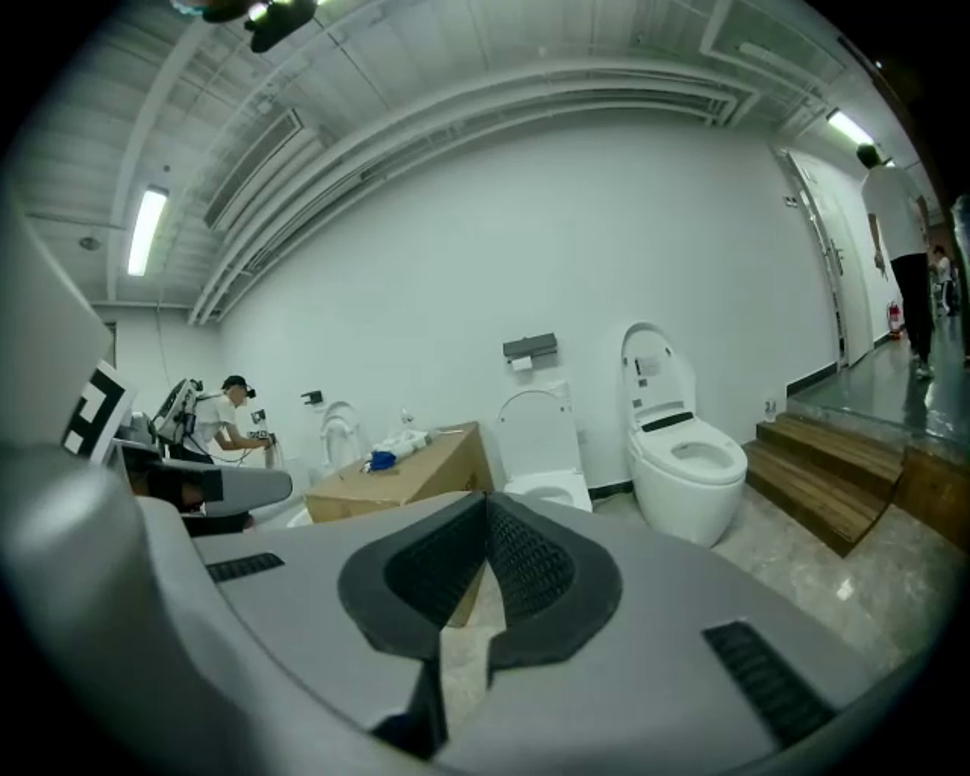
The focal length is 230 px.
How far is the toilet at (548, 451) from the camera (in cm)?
105.0
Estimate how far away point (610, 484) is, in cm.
126.1
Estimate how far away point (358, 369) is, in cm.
151.9
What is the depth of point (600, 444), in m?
1.247
